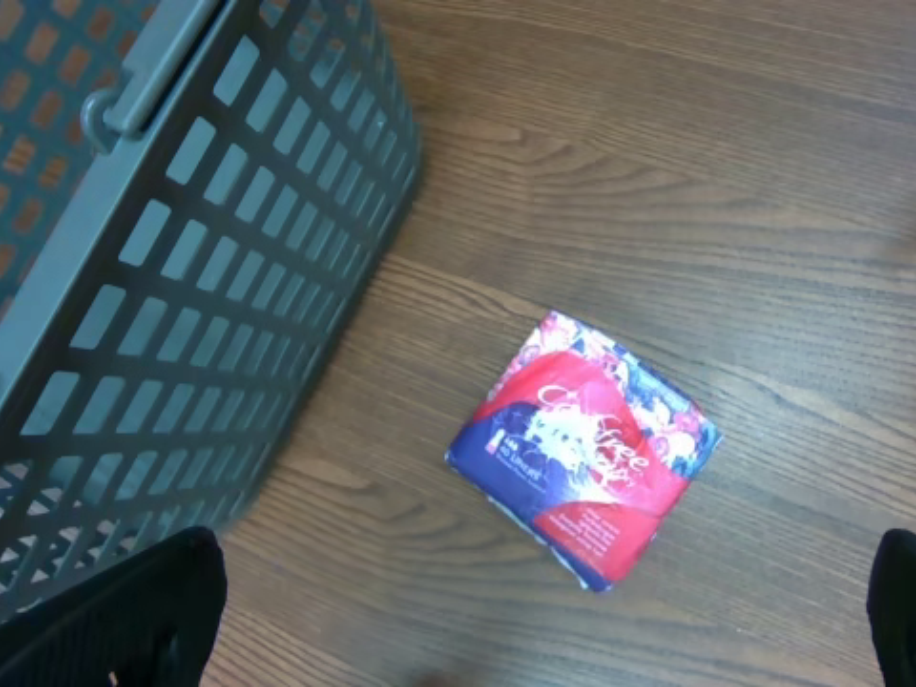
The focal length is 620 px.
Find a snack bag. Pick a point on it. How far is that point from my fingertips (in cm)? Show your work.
Where the fingertips would meet: pixel (530, 564), depth ~ 9.5 cm
Snack bag: pixel (582, 447), depth ~ 36.9 cm
Forward = object depth - fingertip depth = 36.9 - 9.5 = 27.4 cm
Right of the fingertips ~ 2.9 cm
Down from the fingertips ~ 2.7 cm
Total distance = sqrt(forward**2 + right**2 + down**2) = sqrt(27.4**2 + 2.9**2 + 2.7**2) = 27.7 cm
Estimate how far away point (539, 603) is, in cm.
41.7
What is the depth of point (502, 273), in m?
0.458
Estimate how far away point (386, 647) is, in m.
0.429
